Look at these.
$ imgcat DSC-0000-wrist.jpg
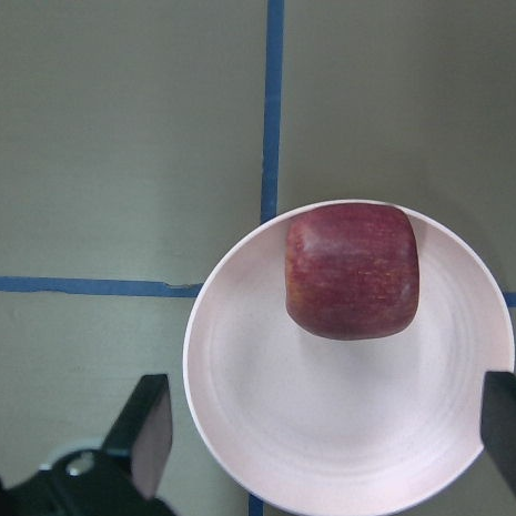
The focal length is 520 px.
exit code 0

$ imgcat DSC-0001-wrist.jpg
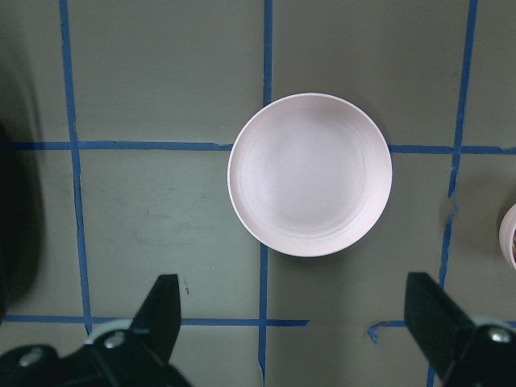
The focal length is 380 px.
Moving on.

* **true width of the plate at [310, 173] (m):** 0.20
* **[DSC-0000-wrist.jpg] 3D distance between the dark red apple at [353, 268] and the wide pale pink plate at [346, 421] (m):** 0.13
